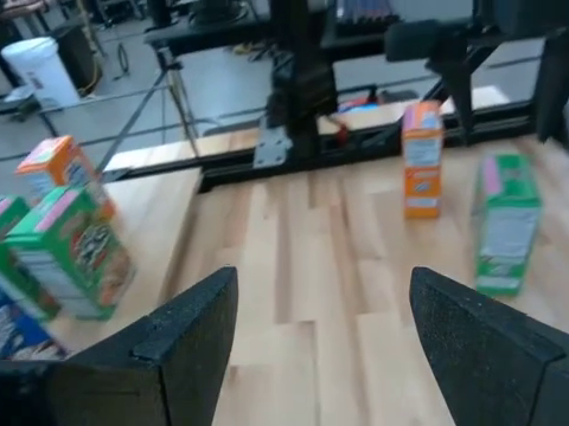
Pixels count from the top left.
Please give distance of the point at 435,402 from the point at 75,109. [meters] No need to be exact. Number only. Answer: 4.1
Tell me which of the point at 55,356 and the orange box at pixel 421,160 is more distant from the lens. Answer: orange box at pixel 421,160
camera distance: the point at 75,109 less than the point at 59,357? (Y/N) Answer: N
